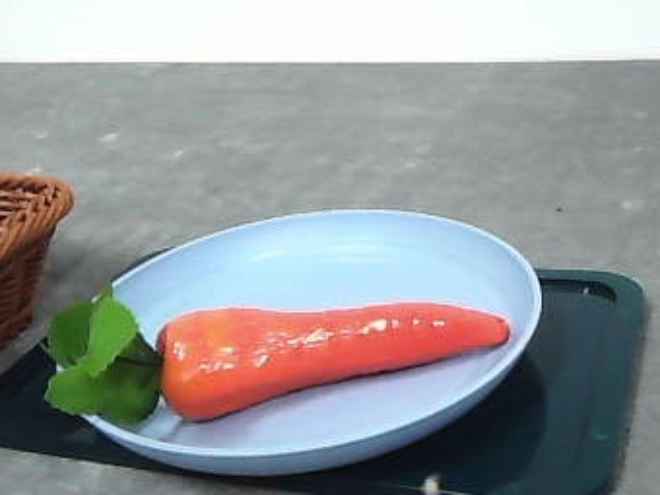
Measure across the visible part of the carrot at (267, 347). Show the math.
Physical span ≈ 11.4 cm
Opposite edges: (162, 375), (442, 303)
Span in the image = sqrt((442 - 162)^2 + (375 - 303)^2) = 289 px
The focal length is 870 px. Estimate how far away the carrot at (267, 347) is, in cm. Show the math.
Depth = focal length * physical span / span in the image = 870 * 11.4 / 289 = 34.3 cm
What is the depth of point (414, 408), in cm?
33.9
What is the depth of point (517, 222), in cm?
48.7
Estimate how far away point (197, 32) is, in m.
0.82
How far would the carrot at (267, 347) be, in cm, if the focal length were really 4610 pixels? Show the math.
Depth = focal length * physical span / span in the image = 4610 * 11.4 / 289 = 181.8 cm
